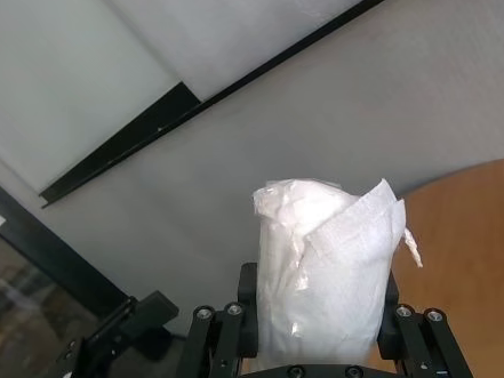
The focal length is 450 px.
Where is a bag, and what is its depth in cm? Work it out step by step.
Location: (326, 268)
Endpoints: (258, 274), (390, 269)
Apparent span = √((390 - 258)² + (274 - 269)²) = 132 px
Physical span ≈ 4.1 cm
Depth = focal length × physical span / apparent span = 450 × 4.1 / 132 = 14.0 cm
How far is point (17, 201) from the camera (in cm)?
199.2
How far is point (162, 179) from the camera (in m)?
1.056
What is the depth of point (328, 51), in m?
0.548
